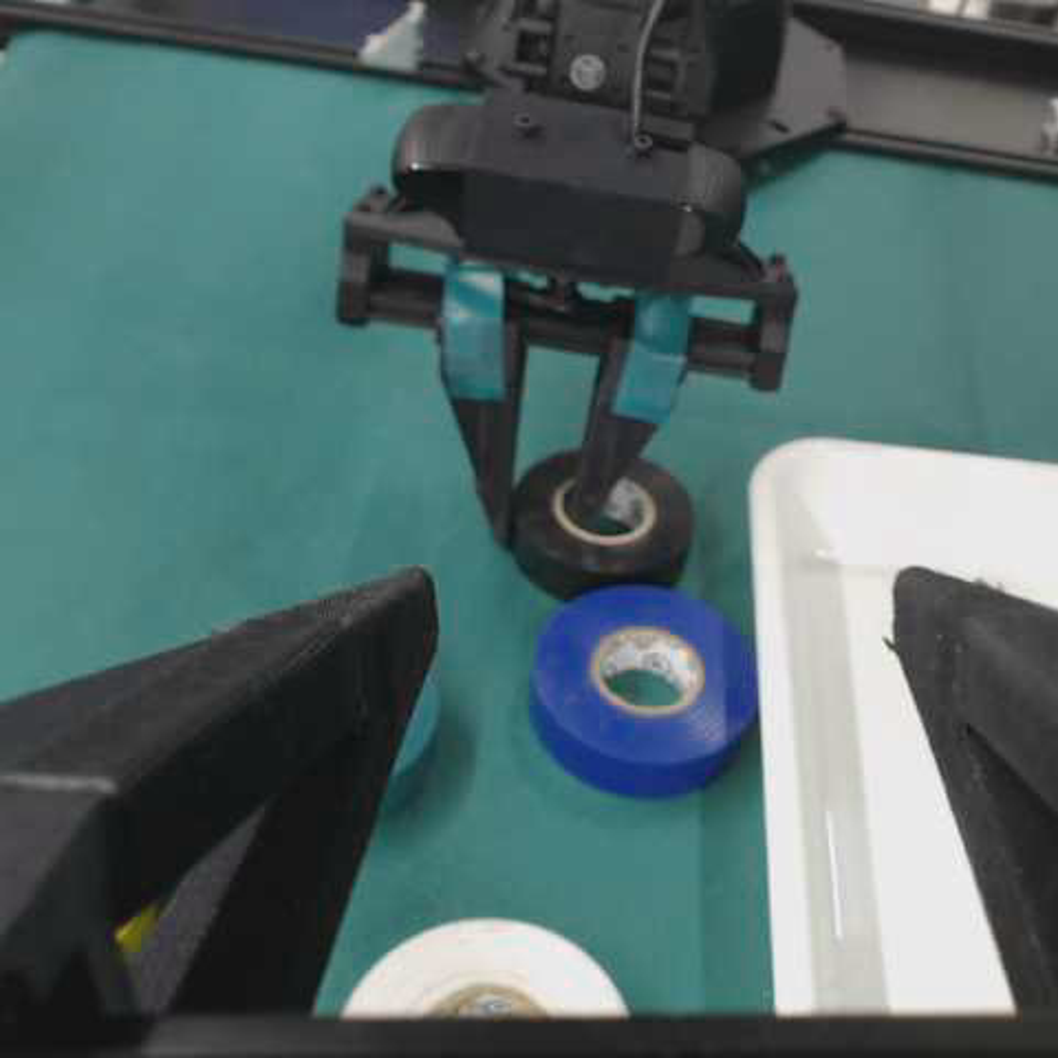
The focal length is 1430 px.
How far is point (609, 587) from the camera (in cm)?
47.4
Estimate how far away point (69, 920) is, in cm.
8.0
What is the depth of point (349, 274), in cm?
40.8
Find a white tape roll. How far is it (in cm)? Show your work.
Location: (477, 968)
Endpoints: (373, 968), (600, 968)
Span in the image = 600 - 373 = 227 px
Real span ~ 5.8 cm
Distance from the camera = focal length * real span / span in the image = 1430 * 5.8 / 227 = 36.5 cm
